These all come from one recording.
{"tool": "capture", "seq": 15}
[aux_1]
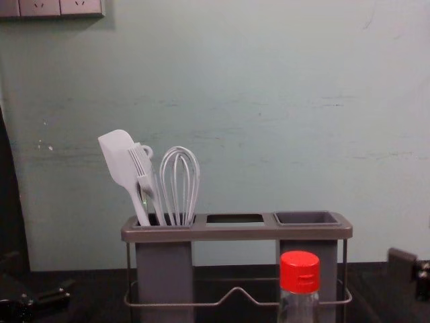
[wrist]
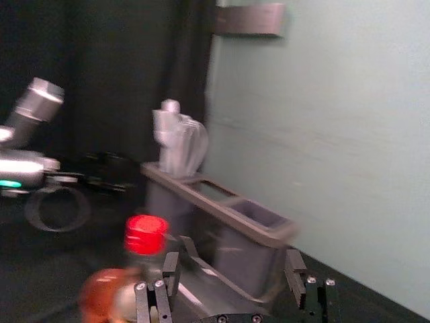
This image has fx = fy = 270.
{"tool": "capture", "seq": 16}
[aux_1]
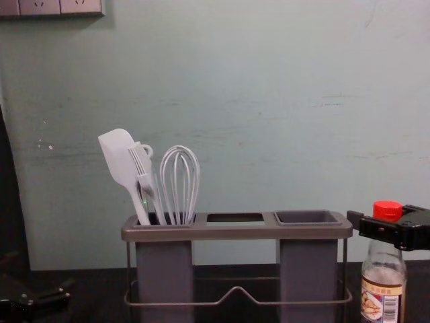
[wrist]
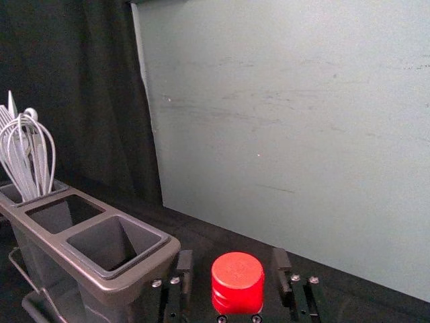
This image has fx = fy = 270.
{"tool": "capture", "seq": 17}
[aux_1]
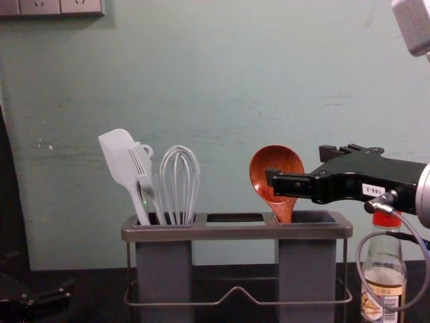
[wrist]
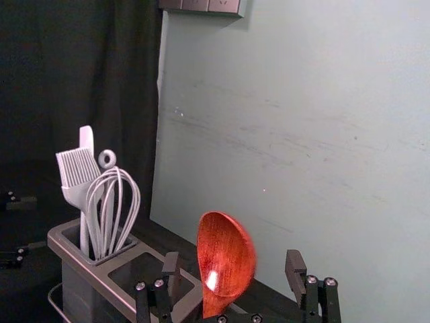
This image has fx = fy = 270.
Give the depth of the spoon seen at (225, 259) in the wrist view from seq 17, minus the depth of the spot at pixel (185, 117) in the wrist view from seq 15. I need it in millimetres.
-206 millimetres
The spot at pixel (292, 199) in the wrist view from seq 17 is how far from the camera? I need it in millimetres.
720 millimetres
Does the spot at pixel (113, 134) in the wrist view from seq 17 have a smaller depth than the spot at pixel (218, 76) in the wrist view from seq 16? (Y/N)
N
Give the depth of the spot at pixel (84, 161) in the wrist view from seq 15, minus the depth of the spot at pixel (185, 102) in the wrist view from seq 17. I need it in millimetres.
-360 millimetres
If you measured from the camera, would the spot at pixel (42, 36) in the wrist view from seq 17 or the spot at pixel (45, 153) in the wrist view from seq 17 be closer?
the spot at pixel (42, 36) in the wrist view from seq 17
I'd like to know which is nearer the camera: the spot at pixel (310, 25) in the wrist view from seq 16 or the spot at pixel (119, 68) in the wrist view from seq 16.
the spot at pixel (310, 25) in the wrist view from seq 16
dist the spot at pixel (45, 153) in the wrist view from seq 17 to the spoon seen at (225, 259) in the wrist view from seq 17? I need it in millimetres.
753 millimetres
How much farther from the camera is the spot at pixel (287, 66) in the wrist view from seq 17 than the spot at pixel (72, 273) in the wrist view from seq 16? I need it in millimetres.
484 millimetres
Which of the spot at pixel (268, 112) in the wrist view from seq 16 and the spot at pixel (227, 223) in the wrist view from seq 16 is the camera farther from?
the spot at pixel (227, 223) in the wrist view from seq 16
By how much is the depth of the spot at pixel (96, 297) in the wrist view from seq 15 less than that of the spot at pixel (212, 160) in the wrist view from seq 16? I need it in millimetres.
503 millimetres
